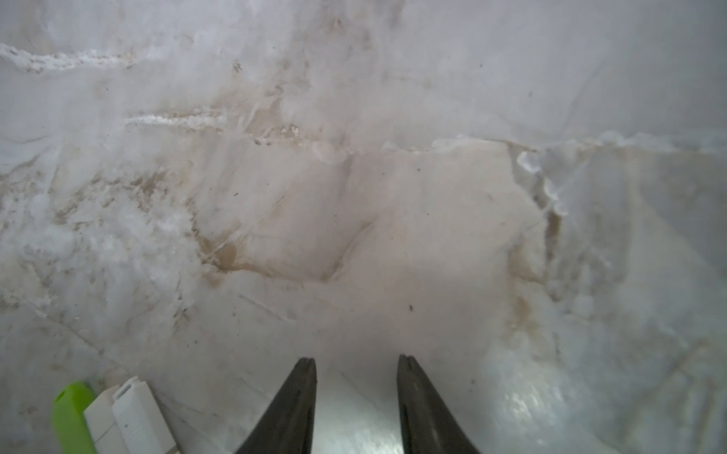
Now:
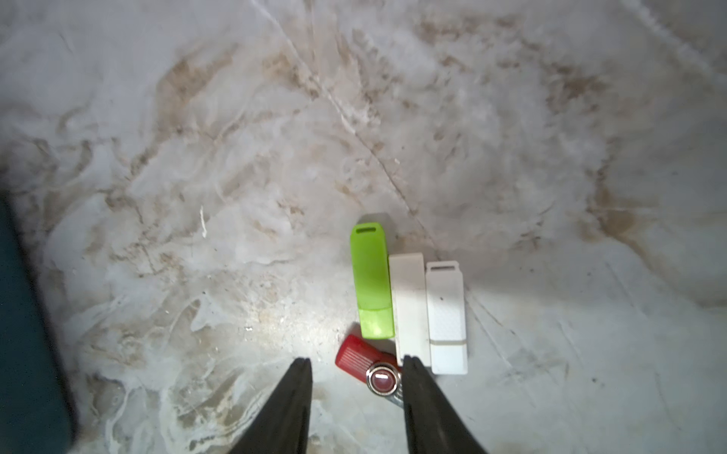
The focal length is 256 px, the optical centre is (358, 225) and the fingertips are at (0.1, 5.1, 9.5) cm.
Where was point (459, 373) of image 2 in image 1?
out of view
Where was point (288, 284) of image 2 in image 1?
out of view
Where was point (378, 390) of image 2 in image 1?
out of view
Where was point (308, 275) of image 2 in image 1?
out of view
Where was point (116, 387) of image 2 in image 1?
out of view
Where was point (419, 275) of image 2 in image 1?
[107, 412]
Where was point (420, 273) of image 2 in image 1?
[107, 410]
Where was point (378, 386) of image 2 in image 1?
out of view
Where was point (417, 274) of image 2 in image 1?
[104, 413]
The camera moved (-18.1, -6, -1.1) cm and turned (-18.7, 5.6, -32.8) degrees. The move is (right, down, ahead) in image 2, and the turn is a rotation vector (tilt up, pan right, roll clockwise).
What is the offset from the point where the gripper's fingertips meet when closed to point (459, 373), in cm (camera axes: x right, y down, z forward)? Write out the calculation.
In image 1: out of view, so can't triangulate
Depth by eye ~ 13.3 cm
Right of the camera ~ 5.3 cm
Down from the camera ~ 7.2 cm
From the fingertips = (right, down, depth) - fingertips = (5.3, 7.2, 13.3) - (0.1, 5.1, 9.5) = (5.2, 2.1, 3.8) cm
Between the fingers? no
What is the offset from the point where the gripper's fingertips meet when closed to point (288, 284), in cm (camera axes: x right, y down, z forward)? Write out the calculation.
In image 1: out of view, so can't triangulate
Depth by eye ~ 15.1 cm
Right of the camera ~ -4.1 cm
Down from the camera ~ 3.3 cm
From the fingertips = (right, down, depth) - fingertips = (-4.1, 3.3, 15.1) - (0.1, 5.1, 9.5) = (-4.2, -1.8, 5.6) cm
Between the fingers? no
